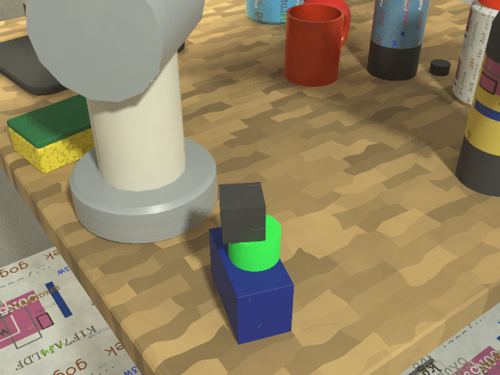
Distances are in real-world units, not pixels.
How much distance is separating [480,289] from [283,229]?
0.15m

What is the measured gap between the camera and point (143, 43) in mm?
352

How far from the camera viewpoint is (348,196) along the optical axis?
494 millimetres

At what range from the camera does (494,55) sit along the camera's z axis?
441 mm

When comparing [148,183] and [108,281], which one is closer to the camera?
[108,281]

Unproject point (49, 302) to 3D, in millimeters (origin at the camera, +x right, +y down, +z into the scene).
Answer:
(-450, 259, 1295)

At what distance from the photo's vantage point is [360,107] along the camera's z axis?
627 mm

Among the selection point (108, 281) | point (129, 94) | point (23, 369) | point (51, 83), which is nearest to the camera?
point (129, 94)

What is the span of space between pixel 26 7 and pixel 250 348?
25.3 cm

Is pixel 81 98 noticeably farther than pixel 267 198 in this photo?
Yes

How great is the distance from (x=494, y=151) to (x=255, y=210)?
243mm

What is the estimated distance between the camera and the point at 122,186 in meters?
0.44

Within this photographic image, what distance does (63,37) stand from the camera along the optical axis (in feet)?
1.18

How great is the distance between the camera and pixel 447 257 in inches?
16.99

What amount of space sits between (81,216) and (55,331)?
875mm

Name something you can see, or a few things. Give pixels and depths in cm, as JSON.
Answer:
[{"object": "mug", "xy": [314, 43], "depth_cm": 63.8}, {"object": "sponge", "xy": [53, 133], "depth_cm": 51.5}]

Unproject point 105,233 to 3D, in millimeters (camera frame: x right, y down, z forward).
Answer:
(-110, 35, 440)

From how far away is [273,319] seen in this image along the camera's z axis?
362mm
